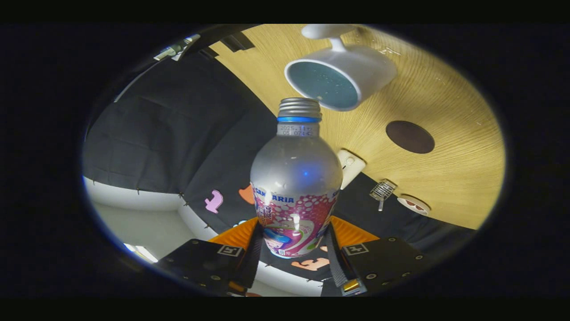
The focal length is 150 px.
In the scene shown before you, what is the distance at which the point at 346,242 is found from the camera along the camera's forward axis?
0.269 feet

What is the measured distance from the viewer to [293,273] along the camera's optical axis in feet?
2.863

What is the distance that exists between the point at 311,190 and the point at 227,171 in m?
0.925

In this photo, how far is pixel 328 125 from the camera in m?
0.380

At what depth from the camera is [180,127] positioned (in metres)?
0.608

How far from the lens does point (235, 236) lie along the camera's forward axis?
93 mm

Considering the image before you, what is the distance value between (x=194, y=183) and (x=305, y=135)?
3.761 feet

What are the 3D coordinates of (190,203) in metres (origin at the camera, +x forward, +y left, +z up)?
(1.020, 0.851, -0.372)

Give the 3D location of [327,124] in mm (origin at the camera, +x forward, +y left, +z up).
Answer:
(371, -106, 132)

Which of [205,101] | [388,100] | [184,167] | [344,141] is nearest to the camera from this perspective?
[388,100]

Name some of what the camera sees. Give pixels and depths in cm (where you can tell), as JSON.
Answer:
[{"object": "round dark-brown coaster", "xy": [409, 137], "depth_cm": 17.2}, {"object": "bench", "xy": [445, 178]}, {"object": "bottle", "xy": [295, 178], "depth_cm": 7.8}, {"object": "cup", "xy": [340, 78]}]

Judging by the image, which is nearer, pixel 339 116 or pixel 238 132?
pixel 339 116

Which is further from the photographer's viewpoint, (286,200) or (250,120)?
(250,120)

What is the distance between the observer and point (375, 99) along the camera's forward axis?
0.167 m

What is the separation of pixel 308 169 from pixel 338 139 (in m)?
0.378

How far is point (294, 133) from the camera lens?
8.7 cm

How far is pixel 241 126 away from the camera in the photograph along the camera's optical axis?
87.3 centimetres
